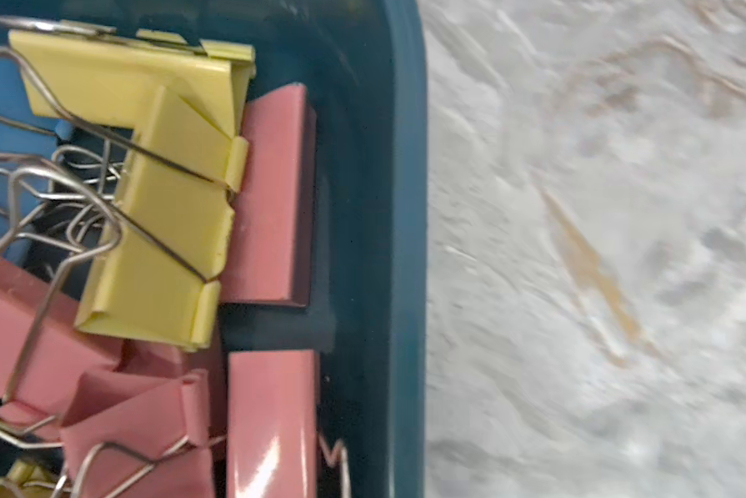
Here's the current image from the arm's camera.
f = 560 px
The estimated width of the pink clip near [268, 254] is 1.6 centimeters.
The pink clip near [268, 254] lies at roughly 12.4 centimeters from the camera.
The true length of the pink clip near [268, 254], not its pixel size, is 4.7 centimeters.
